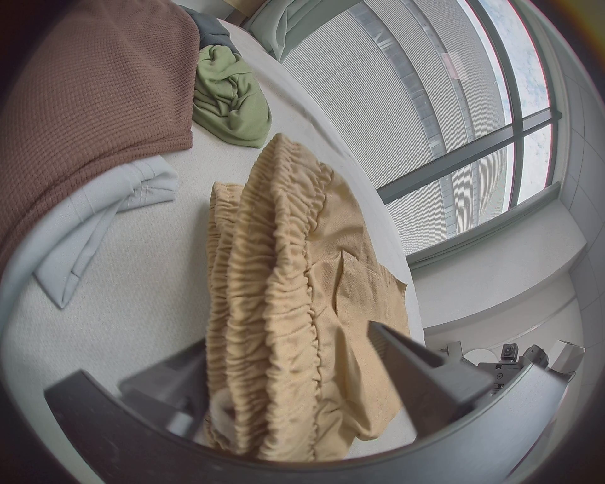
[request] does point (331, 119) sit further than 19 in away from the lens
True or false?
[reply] True.
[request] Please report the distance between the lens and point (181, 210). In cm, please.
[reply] It's about 7.8 cm away.
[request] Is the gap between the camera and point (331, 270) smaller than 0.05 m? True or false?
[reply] False.
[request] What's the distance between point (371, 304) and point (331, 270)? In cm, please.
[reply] It comes to 8.2 cm.
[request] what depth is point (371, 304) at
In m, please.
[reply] Maybe 0.152 m.
